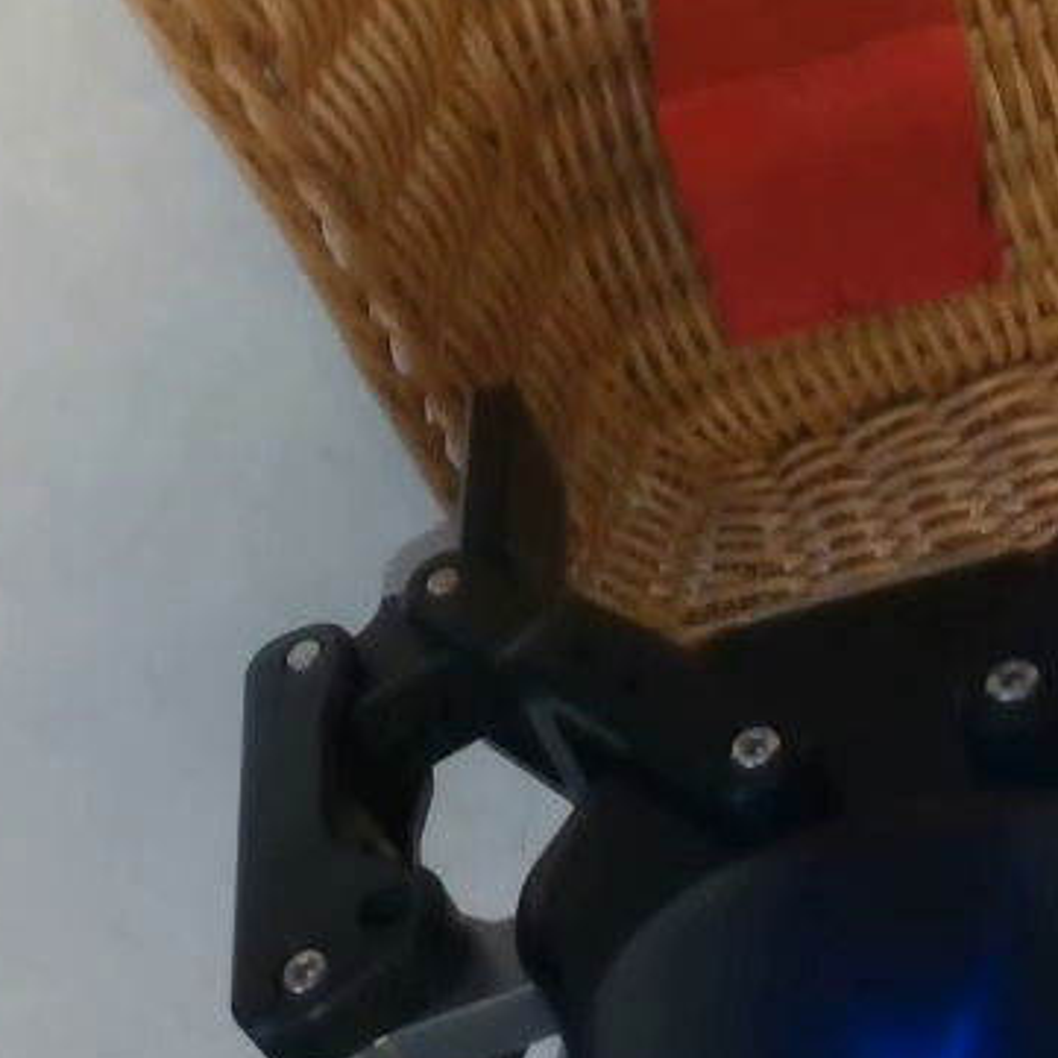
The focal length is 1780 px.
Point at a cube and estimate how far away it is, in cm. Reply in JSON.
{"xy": [822, 133], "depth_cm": 28.1}
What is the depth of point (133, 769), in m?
0.489
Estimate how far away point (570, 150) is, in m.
0.347
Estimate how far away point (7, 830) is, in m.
0.506
